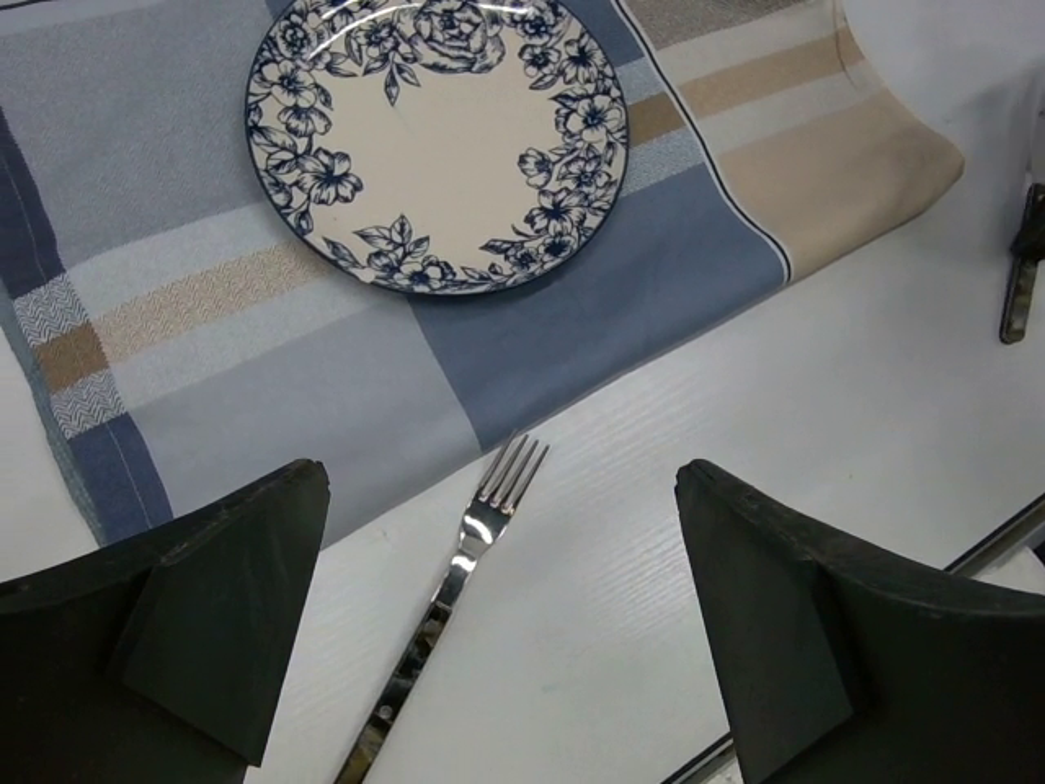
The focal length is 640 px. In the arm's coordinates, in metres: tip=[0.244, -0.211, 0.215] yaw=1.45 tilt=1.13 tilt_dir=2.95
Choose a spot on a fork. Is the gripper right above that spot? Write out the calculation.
Fork: at (506, 481)
Spot straight below the gripper: (459, 516)
Error right in the picture: about 0.026 m
Error up in the picture: about 0.019 m
Picture right, in the arm's axes = (cos(yaw), sin(yaw)) = (cos(1.45), sin(1.45)) = (0.121, 0.993)
Picture up, in the arm's axes = (-sin(yaw), cos(yaw)) = (-0.993, 0.121)
Move = error right * picture right + error up * picture up = 0.026 * (0.121, 0.993) + 0.019 * (-0.993, 0.121) = (-0.016, 0.028) m
Goal = tip + move = (0.244, -0.211) + (-0.016, 0.028) = (0.228, -0.183) m
Distance to move = sqrt((-0.016)^2 + 0.028^2) = 0.032 m
Lined up (within 0.02 m)? 0.032 >= 0.02, so no
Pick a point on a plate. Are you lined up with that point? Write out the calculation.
Plate: at (436, 142)
Spot straight below the gripper: (459, 516)
Error right in the picture: about -0.019 m
Error up in the picture: about 0.214 m
Picture right, in the arm's axes = (cos(yaw), sin(yaw)) = (cos(1.45), sin(1.45)) = (0.121, 0.993)
Picture up, in the arm's axes = (-sin(yaw), cos(yaw)) = (-0.993, 0.121)
Move = error right * picture right + error up * picture up = -0.019 * (0.121, 0.993) + 0.214 * (-0.993, 0.121) = (-0.215, 0.007) m
Goal = tip + move = (0.244, -0.211) + (-0.215, 0.007) = (0.029, -0.204) m
Distance to move = sqrt((-0.215)^2 + 0.007^2) = 0.215 m
Lined up (within 0.02 m)? 0.215 >= 0.02, so no
